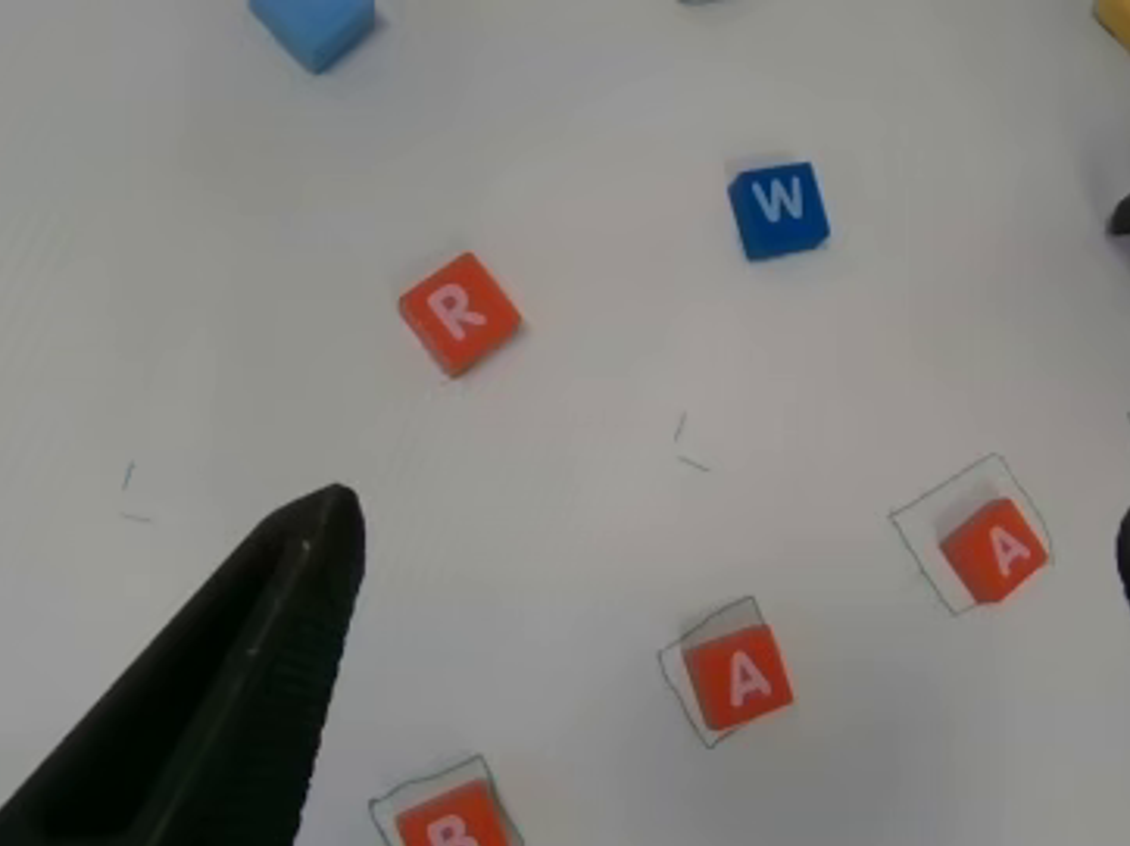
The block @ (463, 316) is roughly 32 millimetres across.
